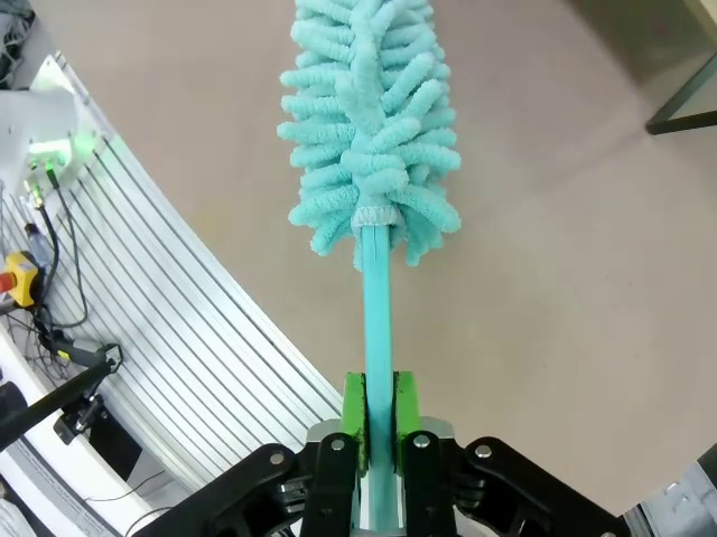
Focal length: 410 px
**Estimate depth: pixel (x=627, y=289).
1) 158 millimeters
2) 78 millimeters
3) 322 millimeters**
3

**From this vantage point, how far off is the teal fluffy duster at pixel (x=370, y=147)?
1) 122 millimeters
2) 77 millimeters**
1

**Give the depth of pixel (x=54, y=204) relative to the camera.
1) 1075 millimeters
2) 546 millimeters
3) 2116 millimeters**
2

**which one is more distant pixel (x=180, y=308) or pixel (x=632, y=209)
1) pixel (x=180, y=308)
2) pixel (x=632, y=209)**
1

